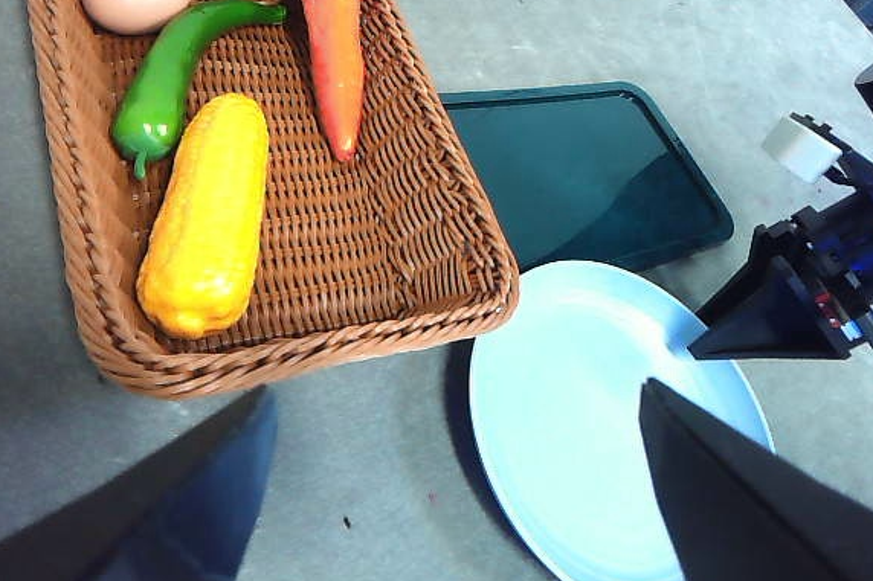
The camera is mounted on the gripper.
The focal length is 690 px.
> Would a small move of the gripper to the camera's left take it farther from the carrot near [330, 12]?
no
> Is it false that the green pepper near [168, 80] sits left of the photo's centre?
no
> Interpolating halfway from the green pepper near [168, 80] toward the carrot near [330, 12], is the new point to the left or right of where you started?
right
